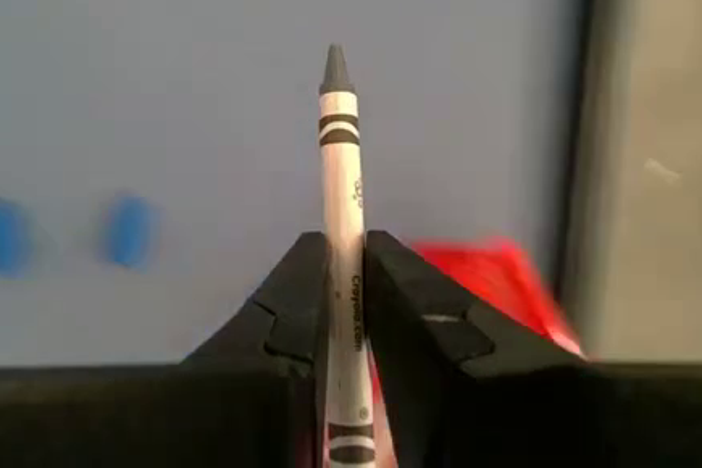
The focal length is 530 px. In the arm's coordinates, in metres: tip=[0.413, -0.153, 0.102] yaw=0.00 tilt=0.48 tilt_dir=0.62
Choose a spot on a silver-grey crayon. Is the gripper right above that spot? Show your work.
Silver-grey crayon: pixel (341, 194)
Spot straight below the gripper: (216, 200)
Gap right in the picture: about -0.004 m
Gap up in the picture: about 0.015 m
Picture right, in the arm's axes = (cos(yaw), sin(yaw)) = (cos(0.00), sin(0.00)) = (1.000, 0.000)
Picture up, in the arm's axes = (-sin(yaw), cos(yaw)) = (0.000, 1.000)
Move = gap right * picture right + gap up * picture up = -0.004 * (1.000, 0.000) + 0.015 * (0.000, 1.000) = (-0.004, 0.015) m
Goal = tip + move = (0.413, -0.153) + (-0.004, 0.015) = (0.409, -0.138) m
Distance to move = sqrt((-0.004)^2 + 0.015^2) = 0.016 m
Lined up (within 0.02 m)? 0.016 < 0.02, so yes
